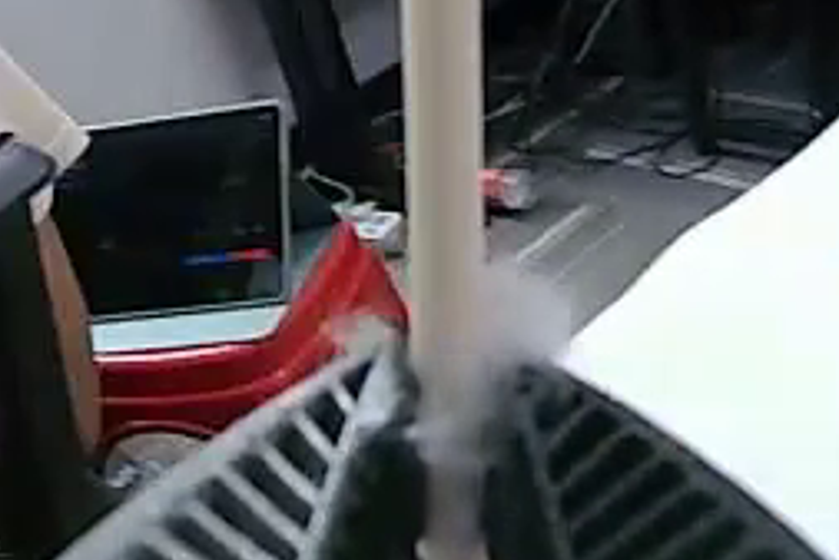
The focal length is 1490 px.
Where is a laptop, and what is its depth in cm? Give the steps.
Position in the image: (174, 203)
Edge pixels: (163, 120), (189, 347)
Size in the image = √((189 - 163)² + (347 - 120)²) = 228 px
Real size ≈ 22.3 cm
Depth = focal length · real size / size in the image = 1490 · 22.3 / 228 = 145.7 cm
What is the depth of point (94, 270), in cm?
142.4
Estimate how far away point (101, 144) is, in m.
1.445
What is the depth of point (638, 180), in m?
2.334
